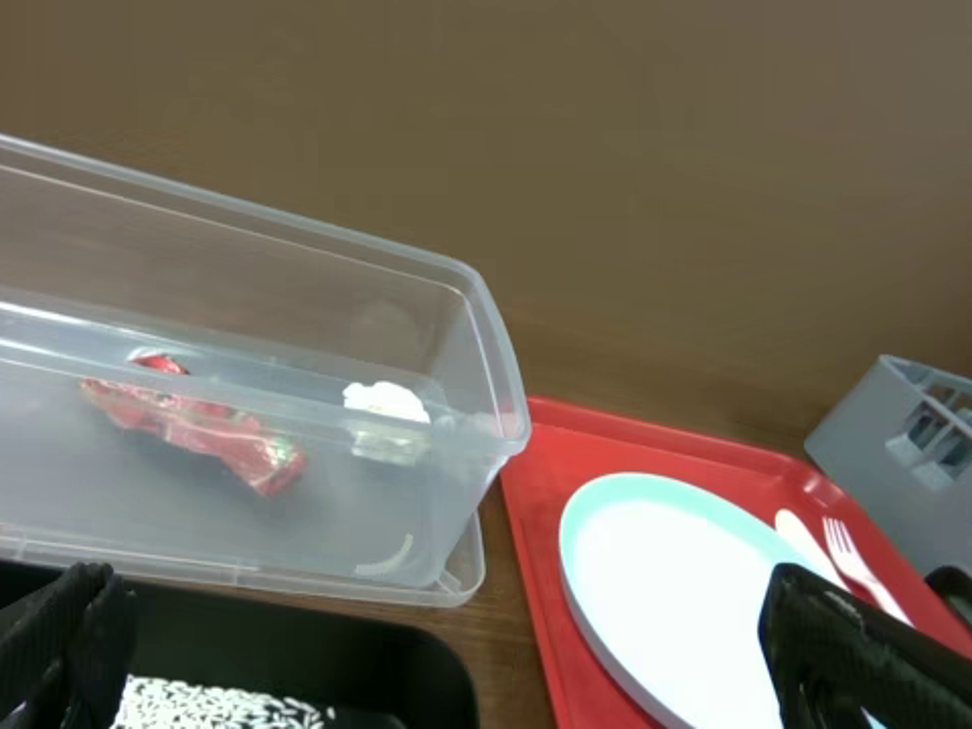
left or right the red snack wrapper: Left.
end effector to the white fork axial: 10.7 inches.
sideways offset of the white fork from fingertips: 10.6 inches right.
